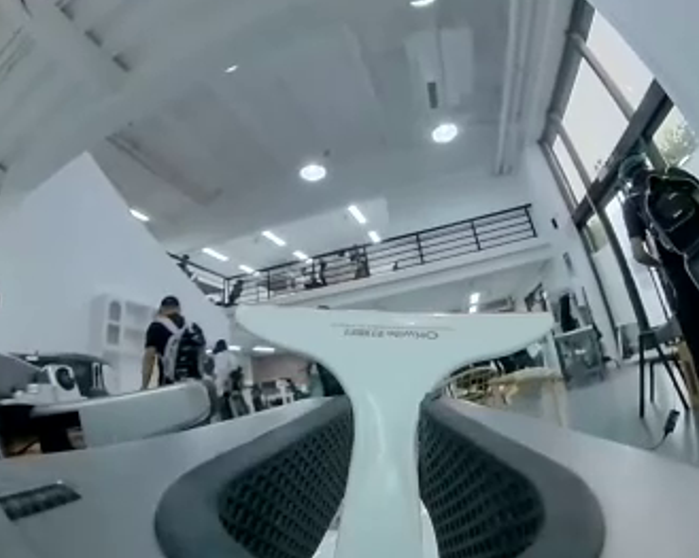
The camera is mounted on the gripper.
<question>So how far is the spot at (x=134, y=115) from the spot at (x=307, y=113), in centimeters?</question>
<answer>About 451 cm</answer>
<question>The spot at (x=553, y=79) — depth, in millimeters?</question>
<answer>About 3807 mm</answer>
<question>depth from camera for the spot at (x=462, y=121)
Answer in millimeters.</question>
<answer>About 5735 mm</answer>
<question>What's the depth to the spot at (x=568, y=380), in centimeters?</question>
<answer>About 438 cm</answer>
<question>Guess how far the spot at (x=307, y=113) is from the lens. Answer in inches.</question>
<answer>About 220 in</answer>
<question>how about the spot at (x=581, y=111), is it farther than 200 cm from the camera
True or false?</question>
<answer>True</answer>
